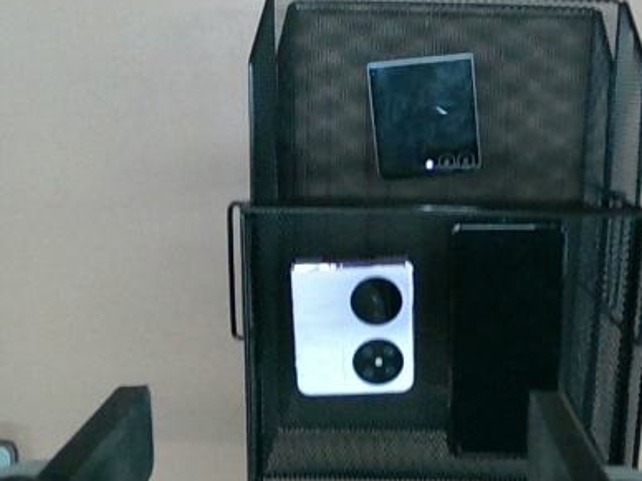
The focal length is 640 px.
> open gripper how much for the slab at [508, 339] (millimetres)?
70 millimetres
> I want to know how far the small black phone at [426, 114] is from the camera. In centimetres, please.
43.6 centimetres
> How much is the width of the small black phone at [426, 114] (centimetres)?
7.0 centimetres
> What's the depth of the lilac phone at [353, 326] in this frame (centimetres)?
39.5 centimetres
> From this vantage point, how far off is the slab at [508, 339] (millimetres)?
412 millimetres
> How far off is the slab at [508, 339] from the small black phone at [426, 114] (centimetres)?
15.8 centimetres
